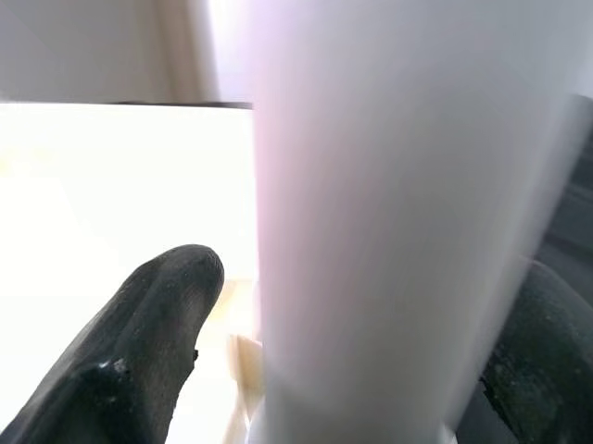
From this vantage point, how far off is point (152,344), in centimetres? About 6.3 centimetres from the camera.
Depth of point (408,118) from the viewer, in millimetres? Close to 40 millimetres.
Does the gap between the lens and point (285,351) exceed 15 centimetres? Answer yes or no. No
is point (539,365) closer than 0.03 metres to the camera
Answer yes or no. No
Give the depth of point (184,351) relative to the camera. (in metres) The camera is 0.072 metres from point (184,351).
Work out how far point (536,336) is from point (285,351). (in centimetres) I'd say 4.4 centimetres.
